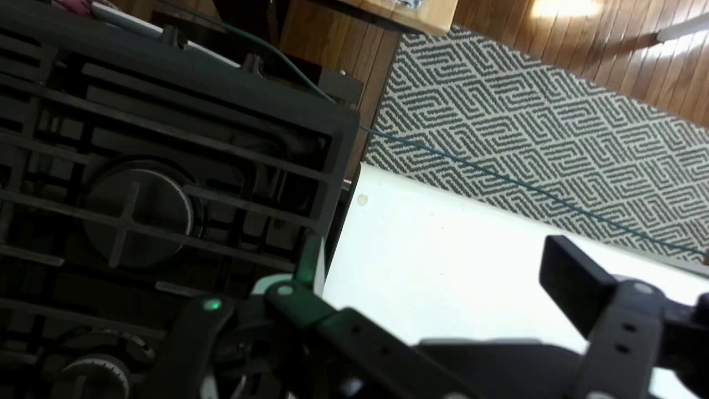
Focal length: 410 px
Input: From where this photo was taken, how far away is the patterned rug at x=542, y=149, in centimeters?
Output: 125 centimeters
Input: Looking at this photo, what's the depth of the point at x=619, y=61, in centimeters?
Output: 128 centimeters
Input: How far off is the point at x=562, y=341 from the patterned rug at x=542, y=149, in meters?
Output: 0.89 meters
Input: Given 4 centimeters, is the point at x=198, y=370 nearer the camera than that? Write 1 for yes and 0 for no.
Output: 0
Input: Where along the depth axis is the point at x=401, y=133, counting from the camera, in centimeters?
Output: 118 centimeters
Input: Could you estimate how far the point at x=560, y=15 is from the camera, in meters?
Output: 1.23 meters
